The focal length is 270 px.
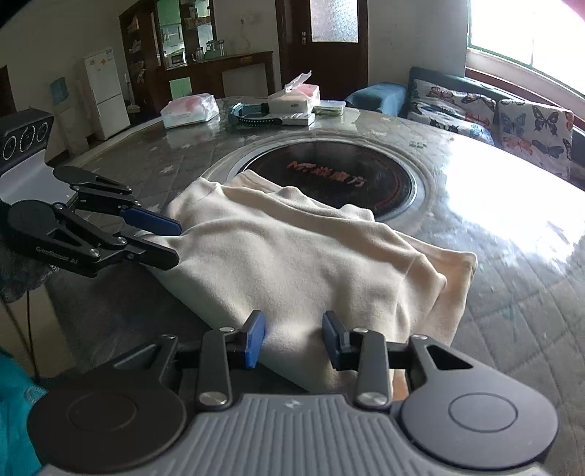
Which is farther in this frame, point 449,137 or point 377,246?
point 449,137

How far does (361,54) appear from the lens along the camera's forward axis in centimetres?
174.2

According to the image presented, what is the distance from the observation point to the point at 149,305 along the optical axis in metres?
0.20

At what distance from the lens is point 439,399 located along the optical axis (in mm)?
51

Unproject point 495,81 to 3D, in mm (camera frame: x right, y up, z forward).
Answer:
(1595, 1353, 1355)

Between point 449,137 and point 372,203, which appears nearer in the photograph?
point 372,203

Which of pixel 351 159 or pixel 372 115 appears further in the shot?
pixel 372 115

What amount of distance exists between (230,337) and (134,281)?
17.6 cm

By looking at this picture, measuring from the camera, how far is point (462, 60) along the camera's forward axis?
1311 millimetres

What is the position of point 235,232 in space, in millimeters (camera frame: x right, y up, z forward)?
(-47, 17, 217)

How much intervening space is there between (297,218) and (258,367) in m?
0.12

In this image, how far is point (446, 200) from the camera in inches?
11.56

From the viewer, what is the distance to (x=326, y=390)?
0.13 meters

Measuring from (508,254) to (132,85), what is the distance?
485.3 centimetres

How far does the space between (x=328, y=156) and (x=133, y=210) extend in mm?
286

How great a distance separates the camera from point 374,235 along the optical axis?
7.54 inches

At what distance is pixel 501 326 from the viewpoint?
0.17m
